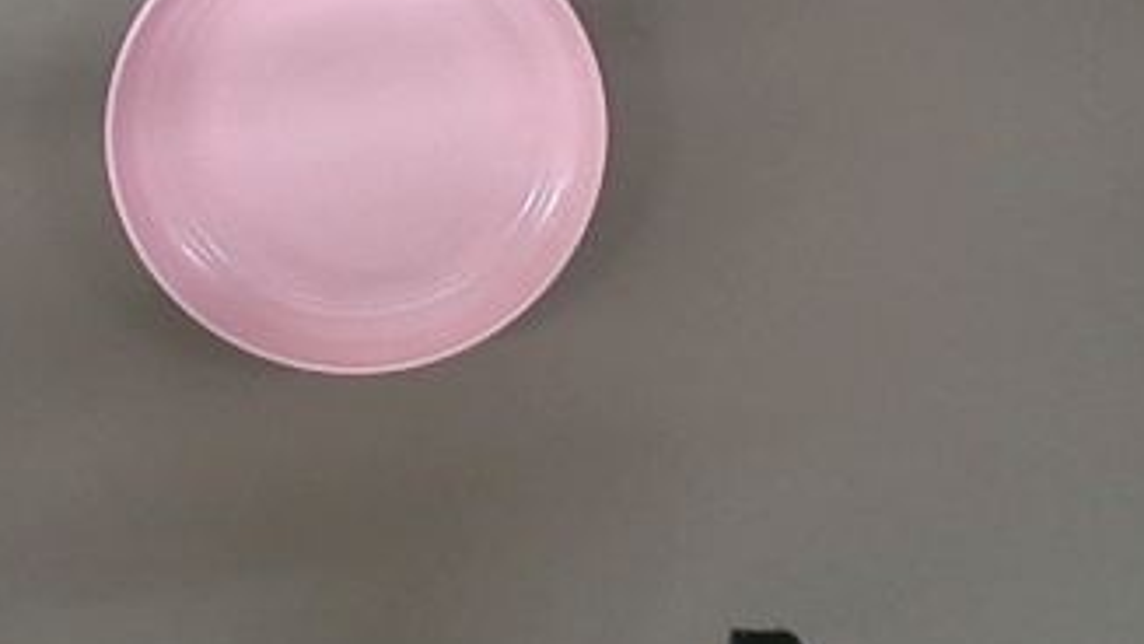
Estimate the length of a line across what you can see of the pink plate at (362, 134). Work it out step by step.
Real span ≈ 19.8 cm
Opposite edges: (106, 133), (606, 133)
Span in pixels = 606 − 106 = 500 px
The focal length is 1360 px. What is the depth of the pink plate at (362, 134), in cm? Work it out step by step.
Distance from the camera = focal length × real span ÷ span in pixels = 1360 × 19.8 ÷ 500 = 53.9 cm
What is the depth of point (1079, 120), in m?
0.58
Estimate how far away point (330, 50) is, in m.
0.55
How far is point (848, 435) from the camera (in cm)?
61.4
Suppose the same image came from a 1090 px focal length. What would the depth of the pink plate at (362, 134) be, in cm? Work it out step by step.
Distance from the camera = focal length × real span ÷ span in pixels = 1090 × 19.8 ÷ 500 = 43.2 cm
